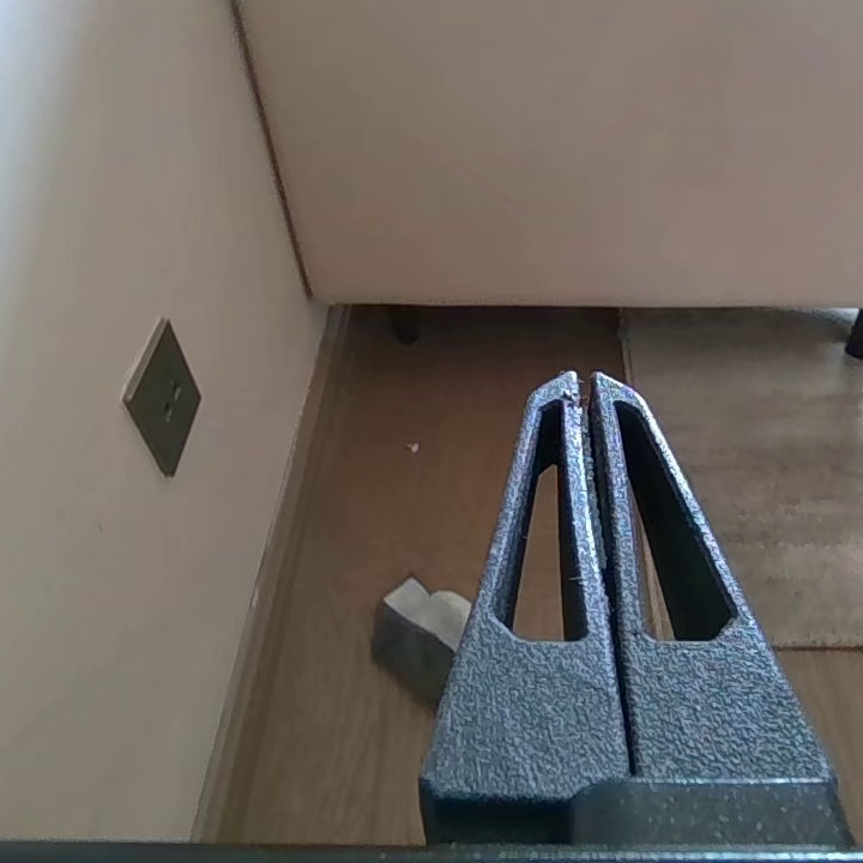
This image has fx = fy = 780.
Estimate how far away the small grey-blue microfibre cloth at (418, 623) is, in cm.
81.2
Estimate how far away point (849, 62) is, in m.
0.734
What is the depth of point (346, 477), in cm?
97.1
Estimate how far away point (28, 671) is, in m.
0.407
